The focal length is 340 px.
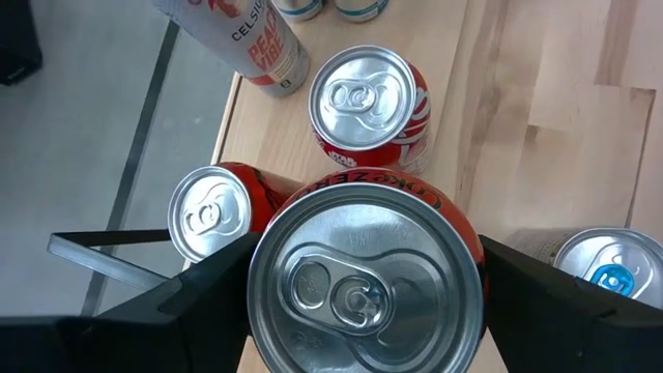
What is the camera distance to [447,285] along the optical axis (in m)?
0.073

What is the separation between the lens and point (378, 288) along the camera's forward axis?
7.5cm

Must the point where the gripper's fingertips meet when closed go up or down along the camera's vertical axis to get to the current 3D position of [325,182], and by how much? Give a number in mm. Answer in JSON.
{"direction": "up", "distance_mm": 21}

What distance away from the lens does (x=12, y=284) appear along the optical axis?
1.652 meters

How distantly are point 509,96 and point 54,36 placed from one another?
7.657 ft

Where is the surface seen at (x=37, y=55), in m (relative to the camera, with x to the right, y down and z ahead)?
(-1.580, -0.714, 1.767)

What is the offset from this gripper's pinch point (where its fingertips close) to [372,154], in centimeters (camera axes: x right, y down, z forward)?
(0.8, -3.6, 5.5)

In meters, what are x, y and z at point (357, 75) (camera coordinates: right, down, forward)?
(0.012, -0.057, 0.168)

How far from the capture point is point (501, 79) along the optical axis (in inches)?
12.06

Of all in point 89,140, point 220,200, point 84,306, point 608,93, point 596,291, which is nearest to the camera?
point 596,291

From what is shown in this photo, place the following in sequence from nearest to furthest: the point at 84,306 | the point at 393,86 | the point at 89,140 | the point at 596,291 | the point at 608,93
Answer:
the point at 596,291
the point at 393,86
the point at 608,93
the point at 84,306
the point at 89,140

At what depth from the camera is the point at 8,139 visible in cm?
178.6

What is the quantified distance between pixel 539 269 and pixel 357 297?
0.141ft

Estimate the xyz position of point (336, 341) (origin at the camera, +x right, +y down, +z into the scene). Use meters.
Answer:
(0.000, 0.035, 0.077)

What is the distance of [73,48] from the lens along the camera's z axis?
1.722 metres

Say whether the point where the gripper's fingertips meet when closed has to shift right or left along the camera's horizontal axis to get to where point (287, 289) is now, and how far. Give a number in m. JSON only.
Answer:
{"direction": "left", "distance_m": 0.021}

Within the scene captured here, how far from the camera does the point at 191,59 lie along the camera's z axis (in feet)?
4.902

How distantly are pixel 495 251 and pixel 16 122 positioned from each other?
2469 millimetres

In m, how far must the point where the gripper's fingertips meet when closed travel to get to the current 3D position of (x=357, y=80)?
0.093

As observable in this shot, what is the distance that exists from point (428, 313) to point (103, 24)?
2.181 meters

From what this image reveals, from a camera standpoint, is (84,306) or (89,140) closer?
(84,306)

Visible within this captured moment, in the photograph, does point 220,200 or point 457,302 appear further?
point 220,200

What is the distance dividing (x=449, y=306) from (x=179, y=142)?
5.165 feet

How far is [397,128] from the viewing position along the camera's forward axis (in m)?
0.159

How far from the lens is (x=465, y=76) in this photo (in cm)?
31.6

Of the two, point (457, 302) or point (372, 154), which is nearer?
point (457, 302)
